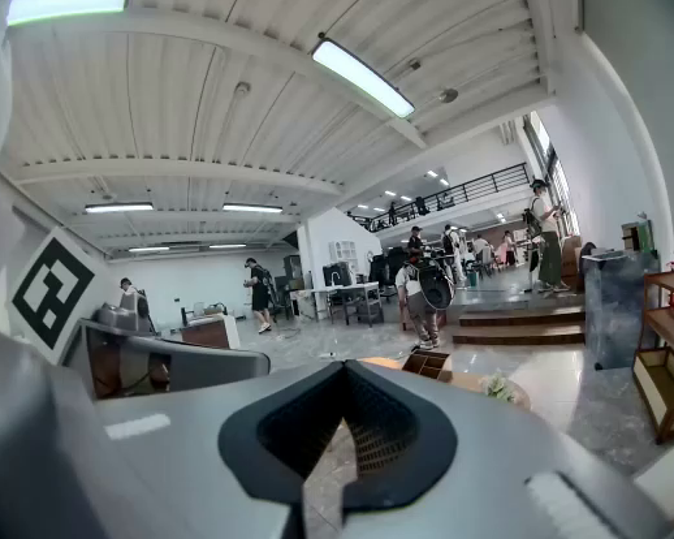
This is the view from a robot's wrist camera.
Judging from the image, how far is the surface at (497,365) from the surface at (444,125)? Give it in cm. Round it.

I'd say 288 centimetres.

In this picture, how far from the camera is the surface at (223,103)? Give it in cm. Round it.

The surface at (223,103) sits about 148 centimetres away.

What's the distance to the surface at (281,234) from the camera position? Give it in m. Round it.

About 5.41 metres from the camera.

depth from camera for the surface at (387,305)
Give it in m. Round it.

That's 3.79 metres.

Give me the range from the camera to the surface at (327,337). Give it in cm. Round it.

Roughly 316 centimetres from the viewpoint.

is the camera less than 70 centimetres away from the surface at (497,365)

No

